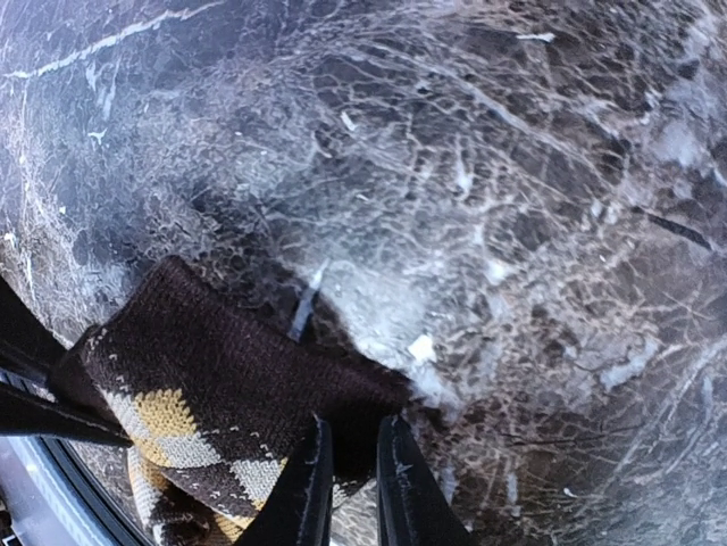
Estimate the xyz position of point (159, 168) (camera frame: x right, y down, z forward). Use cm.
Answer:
(-6.7, -3.6, 12.1)

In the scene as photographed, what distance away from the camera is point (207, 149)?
0.364 ft

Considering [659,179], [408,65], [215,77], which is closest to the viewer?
[659,179]

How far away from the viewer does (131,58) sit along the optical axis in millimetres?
128

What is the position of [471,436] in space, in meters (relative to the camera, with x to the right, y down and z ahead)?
(0.028, 0.039, 0.085)

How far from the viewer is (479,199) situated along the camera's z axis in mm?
81

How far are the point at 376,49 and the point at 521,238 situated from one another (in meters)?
0.058

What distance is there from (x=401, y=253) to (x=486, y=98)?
41mm

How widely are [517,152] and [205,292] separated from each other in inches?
3.13

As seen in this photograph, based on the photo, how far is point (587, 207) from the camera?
7.1cm

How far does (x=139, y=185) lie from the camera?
0.413ft

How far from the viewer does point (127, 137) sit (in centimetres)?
12.9

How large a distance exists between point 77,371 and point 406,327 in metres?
0.093

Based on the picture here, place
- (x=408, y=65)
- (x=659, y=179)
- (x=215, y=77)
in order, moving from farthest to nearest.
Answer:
(x=215, y=77)
(x=408, y=65)
(x=659, y=179)

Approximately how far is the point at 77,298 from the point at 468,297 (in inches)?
6.70

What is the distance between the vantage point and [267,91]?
0.330 feet

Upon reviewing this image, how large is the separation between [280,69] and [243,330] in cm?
7.2

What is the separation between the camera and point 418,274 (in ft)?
0.287

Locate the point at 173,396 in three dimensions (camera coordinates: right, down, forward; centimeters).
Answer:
(-4.1, 2.8, 7.9)

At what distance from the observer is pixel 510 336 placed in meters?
0.080

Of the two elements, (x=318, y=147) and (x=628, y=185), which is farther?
(x=318, y=147)

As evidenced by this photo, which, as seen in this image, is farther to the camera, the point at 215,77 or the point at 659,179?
the point at 215,77

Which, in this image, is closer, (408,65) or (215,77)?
(408,65)
